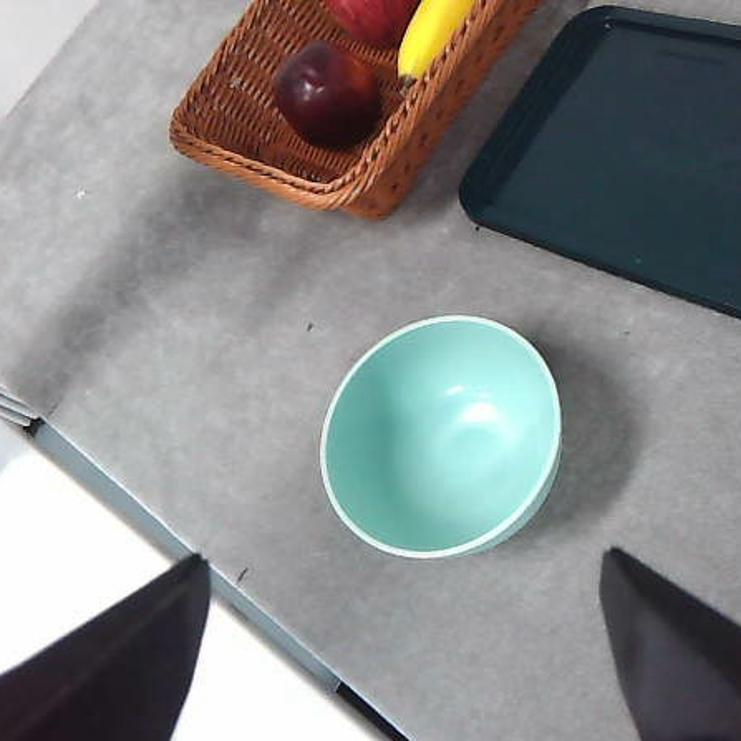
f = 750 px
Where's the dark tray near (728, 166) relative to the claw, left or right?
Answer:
right
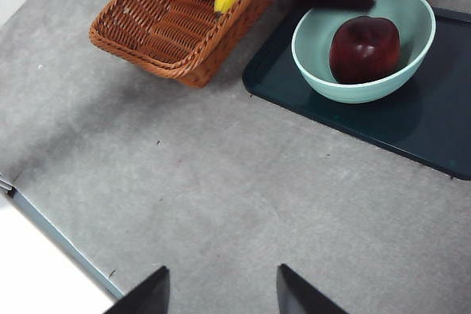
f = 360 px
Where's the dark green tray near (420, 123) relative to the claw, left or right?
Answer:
right
